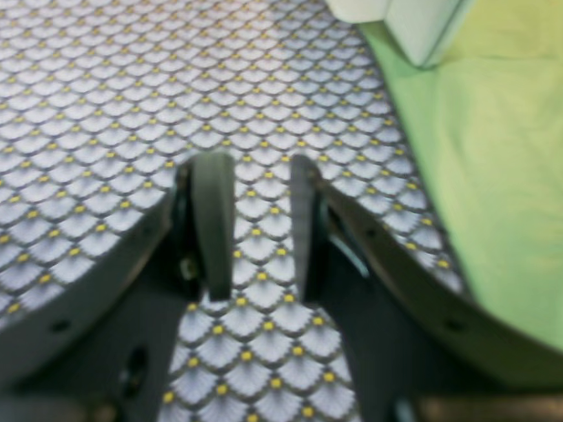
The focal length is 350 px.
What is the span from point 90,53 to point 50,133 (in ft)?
0.404

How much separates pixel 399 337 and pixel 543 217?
356 mm

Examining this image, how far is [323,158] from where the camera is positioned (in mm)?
357

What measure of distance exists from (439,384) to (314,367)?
0.221 meters

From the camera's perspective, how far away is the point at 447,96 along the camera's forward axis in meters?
0.412

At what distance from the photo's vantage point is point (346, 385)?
0.844ft

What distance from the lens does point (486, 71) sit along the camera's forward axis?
438mm

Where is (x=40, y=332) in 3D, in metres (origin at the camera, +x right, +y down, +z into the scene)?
(-0.038, 0.019, 0.054)

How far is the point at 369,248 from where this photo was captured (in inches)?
3.06

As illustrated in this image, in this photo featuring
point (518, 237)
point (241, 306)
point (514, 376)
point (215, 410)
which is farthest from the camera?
point (518, 237)

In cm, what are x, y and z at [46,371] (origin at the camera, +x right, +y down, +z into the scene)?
(-3.3, 2.2, 4.7)

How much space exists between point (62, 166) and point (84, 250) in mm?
93

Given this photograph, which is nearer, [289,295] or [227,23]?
[289,295]

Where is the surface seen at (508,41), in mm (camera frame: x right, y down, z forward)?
(297, -223, 476)

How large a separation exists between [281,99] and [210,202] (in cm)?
32.3

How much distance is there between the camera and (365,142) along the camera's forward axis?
0.374 m

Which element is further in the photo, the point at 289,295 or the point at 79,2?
the point at 79,2

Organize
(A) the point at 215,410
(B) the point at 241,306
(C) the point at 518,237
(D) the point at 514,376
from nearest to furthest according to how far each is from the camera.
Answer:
(D) the point at 514,376
(A) the point at 215,410
(B) the point at 241,306
(C) the point at 518,237

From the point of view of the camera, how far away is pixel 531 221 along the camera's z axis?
34.0cm

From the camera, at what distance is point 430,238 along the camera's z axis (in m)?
0.325

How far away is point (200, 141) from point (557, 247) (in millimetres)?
343

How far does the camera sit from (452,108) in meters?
0.401

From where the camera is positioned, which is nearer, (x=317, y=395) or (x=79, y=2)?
(x=317, y=395)
